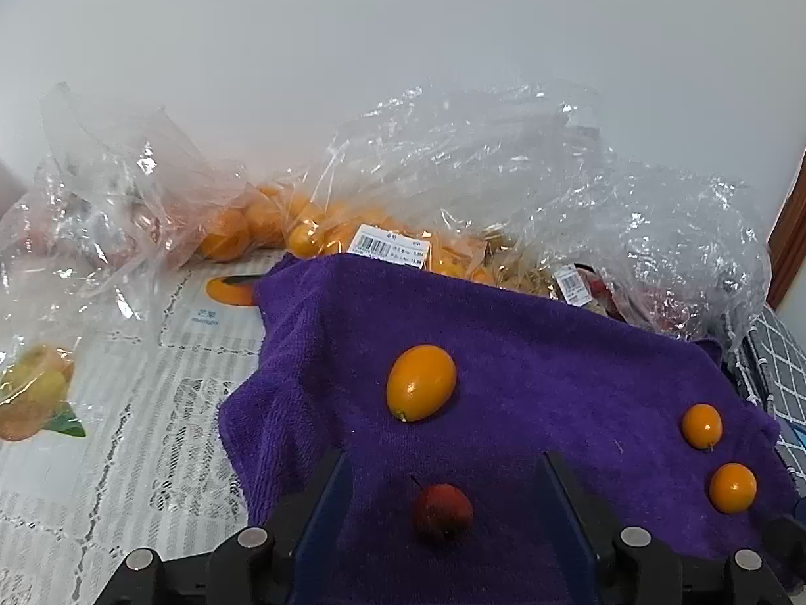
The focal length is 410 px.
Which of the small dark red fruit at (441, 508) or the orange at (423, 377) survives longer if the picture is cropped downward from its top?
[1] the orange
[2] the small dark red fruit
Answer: [2]
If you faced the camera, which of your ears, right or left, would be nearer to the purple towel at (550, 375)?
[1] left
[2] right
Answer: [1]
